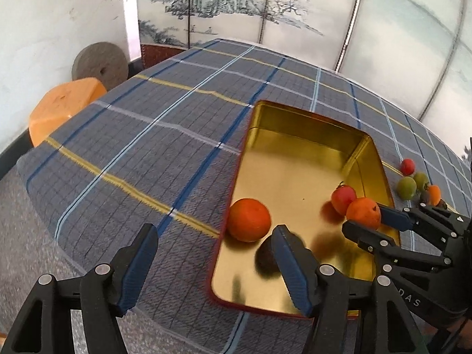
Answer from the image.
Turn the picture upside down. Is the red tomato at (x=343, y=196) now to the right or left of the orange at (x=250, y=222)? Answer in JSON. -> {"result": "left"}
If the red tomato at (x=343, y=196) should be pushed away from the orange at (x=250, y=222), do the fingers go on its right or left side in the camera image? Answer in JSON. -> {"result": "left"}
